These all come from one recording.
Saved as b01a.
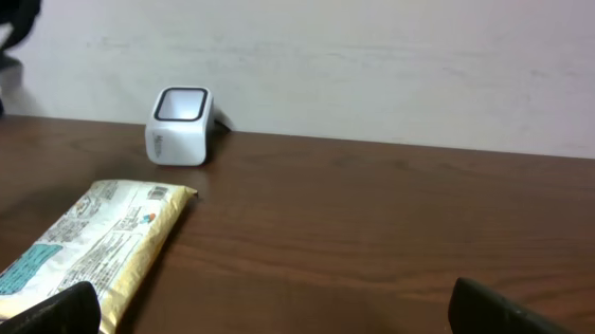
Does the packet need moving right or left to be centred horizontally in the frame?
Right

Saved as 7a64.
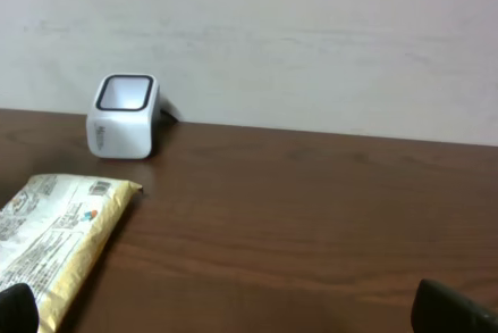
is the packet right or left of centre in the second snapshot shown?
Left

